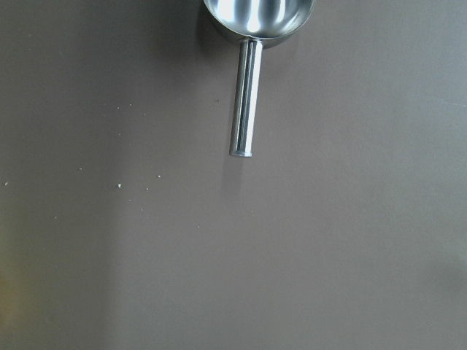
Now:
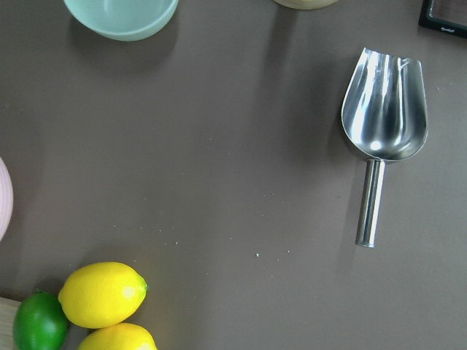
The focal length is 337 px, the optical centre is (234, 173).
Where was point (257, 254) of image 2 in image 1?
[119, 185]
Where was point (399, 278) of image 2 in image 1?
[297, 192]
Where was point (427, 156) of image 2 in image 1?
[323, 38]
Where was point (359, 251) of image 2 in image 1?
[248, 167]
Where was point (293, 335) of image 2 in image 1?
[177, 274]
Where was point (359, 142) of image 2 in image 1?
[230, 20]
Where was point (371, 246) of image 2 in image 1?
[247, 154]
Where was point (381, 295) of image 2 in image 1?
[278, 215]
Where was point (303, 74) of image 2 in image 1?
out of view
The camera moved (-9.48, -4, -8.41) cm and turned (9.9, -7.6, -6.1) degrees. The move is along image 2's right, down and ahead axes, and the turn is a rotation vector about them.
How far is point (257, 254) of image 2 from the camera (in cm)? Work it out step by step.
In image 1: (119, 185)
Lens distortion: small
Without the rotation = (119, 185) rotated by (-9.9, 7.6, 6.1) degrees = (162, 233)
Parallax in x = 162 − 257 = -95 px
Pixels from centre = 162 − 234 = -72 px
Depth = (focal length × move right − pixels from centre × move ahead) ÷ parallax = (337 × (-9.48) − (-72) × (-8.41)) ÷ (-95) = (-3194.76 − 605.52) ÷ (-95) = -3800.28 ÷ (-95) = 40.0 cm
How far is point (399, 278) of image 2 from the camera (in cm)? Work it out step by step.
In image 1: (297, 192)
Lens distortion: small
Without the rotation = (297, 192) rotated by (-9.9, 7.6, 6.1) degrees = (341, 263)
Parallax in x = 341 − 399 = -58 px
Pixels from centre = 341 − 234 = 107 px
Depth = (focal length × move right − pixels from centre × move ahead) ÷ parallax = (337 × (-9.48) − 107 × (-8.41)) ÷ (-58) = (-3194.76 − (-899.87)) ÷ (-58) = -2294.89 ÷ (-58) = 39.6 cm
